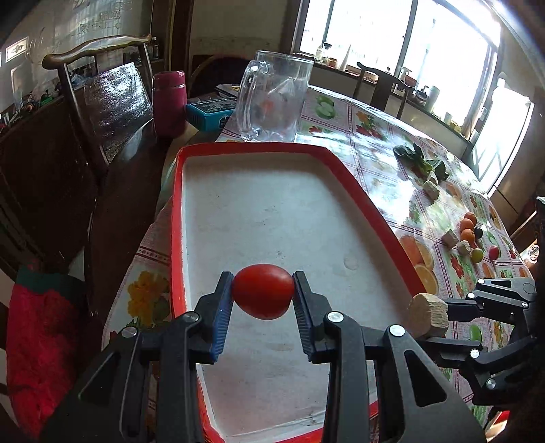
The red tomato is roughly 3.3cm across.
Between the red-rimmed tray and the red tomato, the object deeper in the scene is the red-rimmed tray.
